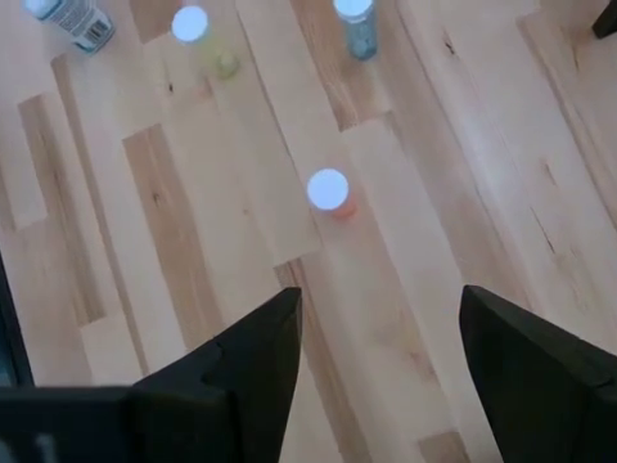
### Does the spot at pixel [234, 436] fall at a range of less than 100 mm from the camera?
Yes.

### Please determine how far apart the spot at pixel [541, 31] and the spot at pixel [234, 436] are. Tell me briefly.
Looks like 355 mm.

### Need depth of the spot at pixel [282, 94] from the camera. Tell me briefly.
346 mm, roughly.

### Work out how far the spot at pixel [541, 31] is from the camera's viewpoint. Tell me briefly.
Depth: 302 mm.

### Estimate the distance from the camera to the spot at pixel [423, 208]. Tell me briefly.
Looks like 311 mm.

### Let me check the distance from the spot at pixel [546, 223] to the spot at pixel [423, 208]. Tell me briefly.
Straight line: 89 mm.

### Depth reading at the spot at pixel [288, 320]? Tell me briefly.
The depth is 88 mm.

